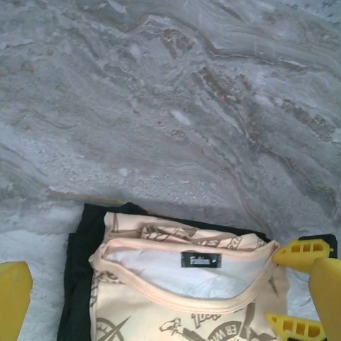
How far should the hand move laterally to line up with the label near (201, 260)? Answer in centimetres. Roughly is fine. Right 4 centimetres
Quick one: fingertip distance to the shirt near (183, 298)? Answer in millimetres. 206 millimetres
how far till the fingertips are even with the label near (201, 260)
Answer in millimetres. 155 millimetres
